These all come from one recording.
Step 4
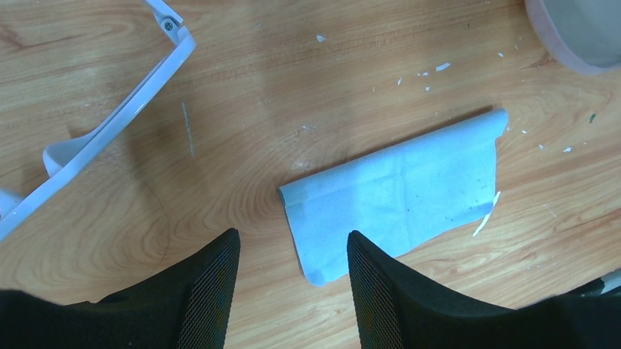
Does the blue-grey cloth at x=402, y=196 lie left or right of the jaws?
Confirmed: right.
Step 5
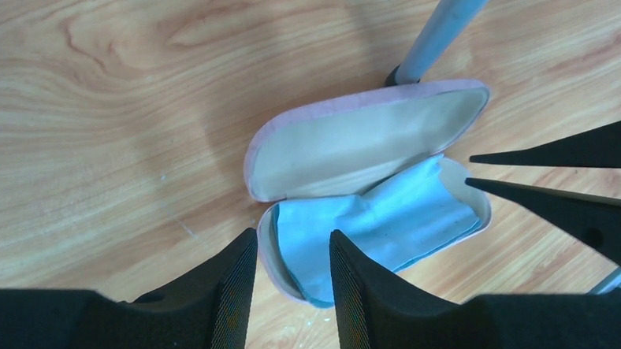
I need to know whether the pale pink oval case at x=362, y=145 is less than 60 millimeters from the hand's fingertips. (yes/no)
No
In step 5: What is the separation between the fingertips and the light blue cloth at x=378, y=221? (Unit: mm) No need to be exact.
82 millimeters.
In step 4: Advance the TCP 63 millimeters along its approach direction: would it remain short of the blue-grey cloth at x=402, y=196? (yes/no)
No
